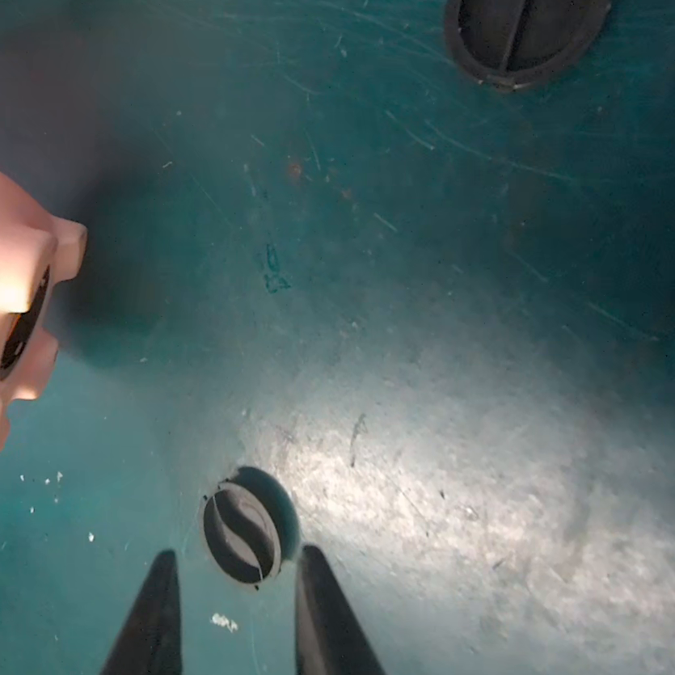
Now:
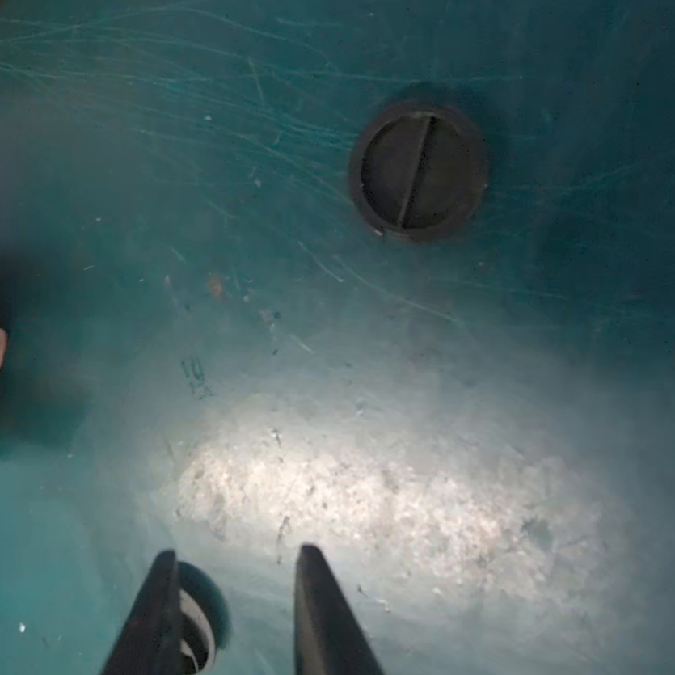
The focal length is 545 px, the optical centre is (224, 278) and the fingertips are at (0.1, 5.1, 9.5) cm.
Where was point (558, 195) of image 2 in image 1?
out of view
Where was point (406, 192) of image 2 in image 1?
[511, 32]
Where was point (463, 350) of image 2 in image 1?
[575, 213]
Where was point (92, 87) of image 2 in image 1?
out of view
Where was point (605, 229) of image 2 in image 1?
out of view
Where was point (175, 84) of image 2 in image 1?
out of view
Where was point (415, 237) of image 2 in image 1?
[522, 80]
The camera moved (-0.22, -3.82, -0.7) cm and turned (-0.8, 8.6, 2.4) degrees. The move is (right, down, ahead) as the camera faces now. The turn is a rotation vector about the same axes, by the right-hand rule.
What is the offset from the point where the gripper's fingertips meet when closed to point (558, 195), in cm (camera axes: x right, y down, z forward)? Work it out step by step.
In image 1: out of view, so can't triangulate
Depth by eye ≈ 13.6 cm
Right of the camera ≈ 8.3 cm
Down from the camera ≈ -1.9 cm
From the fingertips = (right, down, depth) - fingertips = (8.3, -1.9, 13.6) - (0.1, 5.1, 9.5) = (8.2, -7.0, 4.1) cm
Would the fingertips close on that exact spot? no
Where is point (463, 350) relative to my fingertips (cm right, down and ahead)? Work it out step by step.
In image 1: (575, 213)
Lens distortion: small
With the camera's turn undone = (575, 213) rotated by (0.8, -8.6, -2.4) degrees = (466, 199)
Parallax in y = 199 - 350 = -151 px
Pixels from centre = 199 - 278 = -79 px
Depth = (focal length * move down - pixels from centre * move ahead) / parallax = (545 * (-3.82) - (-79) * (-0.7)) / (-151) = (-2081.9 - 55.3) / (-151) = -2137.2 / (-151) = 14.2 cm
Right of the camera = (x - centre x) * depth / focal length = (463 - 224) * 14.2 / 545 = 6.2 cm
Down from the camera = (y - centre y) * depth / focal length = (350 - 278) * 14.2 / 545 = 1.9 cm
From the fingertips = (right, down, depth) - fingertips = (6.2, 1.9, 14.2) - (0.1, 5.1, 9.5) = (6.1, -3.2, 4.7) cm
Would the fingertips close on that exact spot? no
